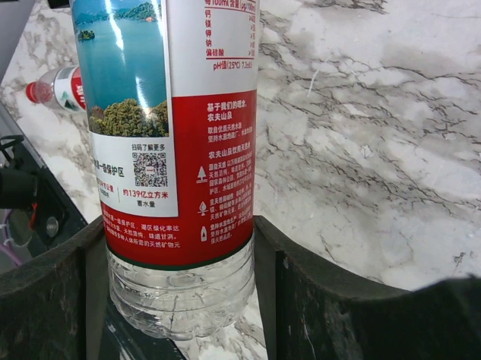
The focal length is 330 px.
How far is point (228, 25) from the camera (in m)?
0.089
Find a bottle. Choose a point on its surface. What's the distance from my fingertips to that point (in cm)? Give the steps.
Where the fingertips would meet: at (182, 220), depth ~ 14.9 cm
Bottle: at (169, 67), depth ~ 8.6 cm
Ahead = object depth - fingertip depth = 8.6 - 14.9 = -6.3 cm
Right of the fingertips ~ 0.0 cm
Down from the fingertips ~ -4.8 cm
Total distance = sqrt(ahead**2 + right**2 + down**2) = sqrt((-6.3)**2 + 0.0**2 + (-4.8)**2) = 7.9 cm
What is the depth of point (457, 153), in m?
0.237
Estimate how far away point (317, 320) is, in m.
0.061
